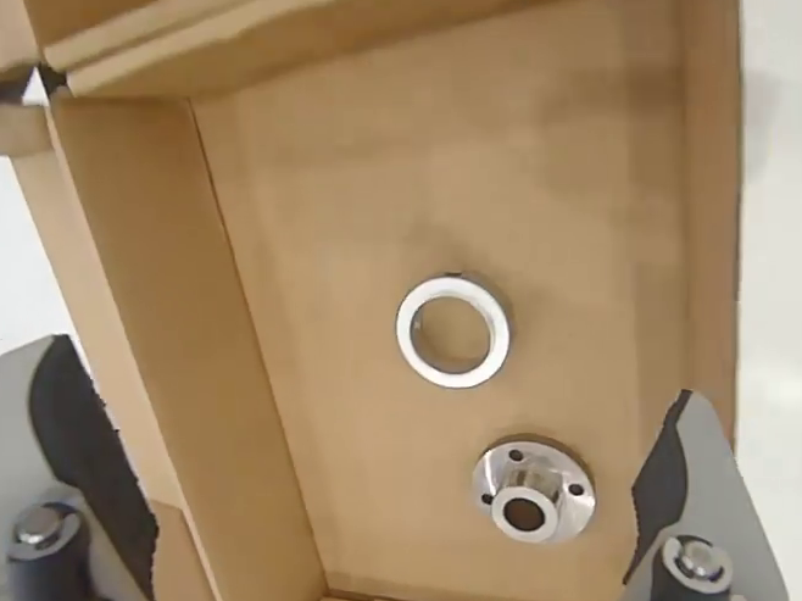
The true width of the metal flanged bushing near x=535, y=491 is 0.056 m.
